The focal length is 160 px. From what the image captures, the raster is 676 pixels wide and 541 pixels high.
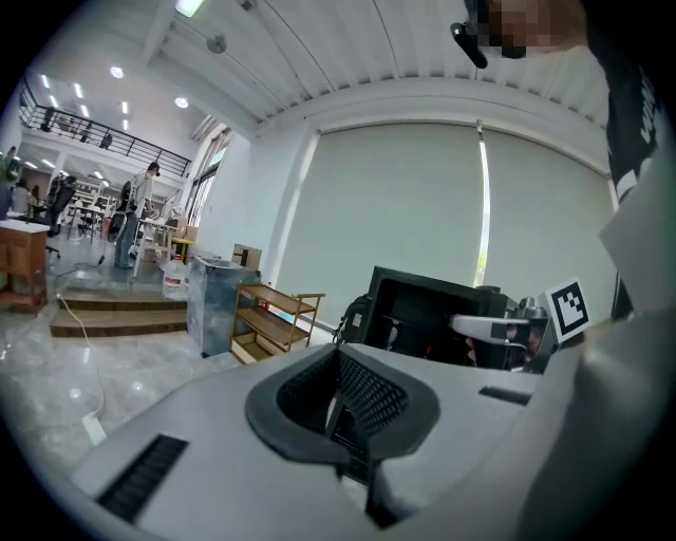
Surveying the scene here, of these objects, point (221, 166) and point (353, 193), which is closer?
point (353, 193)

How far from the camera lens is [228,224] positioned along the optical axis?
1961mm

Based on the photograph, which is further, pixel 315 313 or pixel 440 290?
pixel 315 313

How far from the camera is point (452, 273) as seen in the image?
39.40 inches

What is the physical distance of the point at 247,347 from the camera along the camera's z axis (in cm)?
138.5

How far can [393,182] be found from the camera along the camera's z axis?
124.4 centimetres

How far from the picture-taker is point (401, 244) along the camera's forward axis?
1.178 m

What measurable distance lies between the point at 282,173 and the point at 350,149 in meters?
0.774

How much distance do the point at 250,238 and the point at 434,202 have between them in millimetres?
1831

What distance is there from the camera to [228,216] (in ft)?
6.529

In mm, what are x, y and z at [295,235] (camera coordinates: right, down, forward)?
(-420, -346, 1638)

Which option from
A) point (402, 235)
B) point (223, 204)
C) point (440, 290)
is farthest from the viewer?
point (223, 204)

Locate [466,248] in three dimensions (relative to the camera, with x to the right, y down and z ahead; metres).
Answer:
(0.948, -0.139, 0.967)

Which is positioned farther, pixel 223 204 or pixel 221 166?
pixel 221 166

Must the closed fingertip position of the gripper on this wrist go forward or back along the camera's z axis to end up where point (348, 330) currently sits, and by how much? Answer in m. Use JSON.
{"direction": "forward", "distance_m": 0.952}

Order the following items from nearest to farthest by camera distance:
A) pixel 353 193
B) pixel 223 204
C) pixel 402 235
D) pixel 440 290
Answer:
pixel 440 290 < pixel 402 235 < pixel 353 193 < pixel 223 204

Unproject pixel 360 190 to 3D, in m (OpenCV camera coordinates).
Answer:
(0.233, -0.705, 1.369)

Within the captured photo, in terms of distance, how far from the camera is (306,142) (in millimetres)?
1589

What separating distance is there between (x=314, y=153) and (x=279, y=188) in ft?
2.079

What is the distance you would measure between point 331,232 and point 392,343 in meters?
1.063

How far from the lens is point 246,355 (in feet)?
3.731

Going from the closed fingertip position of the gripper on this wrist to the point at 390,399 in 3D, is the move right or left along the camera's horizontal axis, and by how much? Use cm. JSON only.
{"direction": "right", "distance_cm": 1.8}

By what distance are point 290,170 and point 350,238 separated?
99.5cm

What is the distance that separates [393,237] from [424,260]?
295 mm

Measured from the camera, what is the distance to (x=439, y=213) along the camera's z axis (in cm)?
106.6

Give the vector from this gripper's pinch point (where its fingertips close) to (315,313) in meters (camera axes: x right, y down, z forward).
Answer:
(-0.160, 0.294, 1.083)

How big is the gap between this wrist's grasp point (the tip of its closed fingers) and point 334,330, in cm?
131.6
